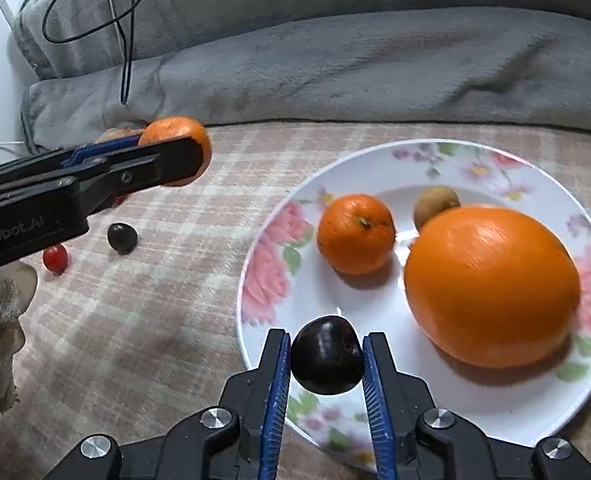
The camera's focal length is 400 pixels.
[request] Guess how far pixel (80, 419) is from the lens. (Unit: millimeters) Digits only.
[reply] 203
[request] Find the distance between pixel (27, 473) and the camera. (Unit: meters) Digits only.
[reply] 0.184
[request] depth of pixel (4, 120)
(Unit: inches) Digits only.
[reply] 17.2
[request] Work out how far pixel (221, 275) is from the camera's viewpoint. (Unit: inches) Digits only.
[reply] 9.7
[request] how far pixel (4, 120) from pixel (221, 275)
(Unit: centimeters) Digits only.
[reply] 46.5
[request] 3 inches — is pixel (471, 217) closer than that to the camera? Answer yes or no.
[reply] no
